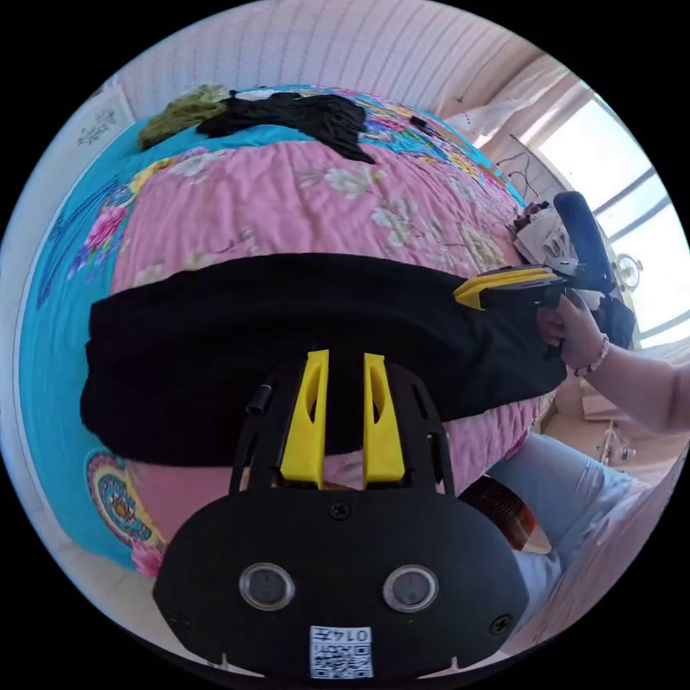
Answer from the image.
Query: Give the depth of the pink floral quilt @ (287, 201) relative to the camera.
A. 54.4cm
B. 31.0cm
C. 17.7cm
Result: B.
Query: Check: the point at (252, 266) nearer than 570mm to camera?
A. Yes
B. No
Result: A.
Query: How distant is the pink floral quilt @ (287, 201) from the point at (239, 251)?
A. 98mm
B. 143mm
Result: B.
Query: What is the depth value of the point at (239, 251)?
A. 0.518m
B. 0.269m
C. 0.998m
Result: B.
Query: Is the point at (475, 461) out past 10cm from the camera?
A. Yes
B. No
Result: A.
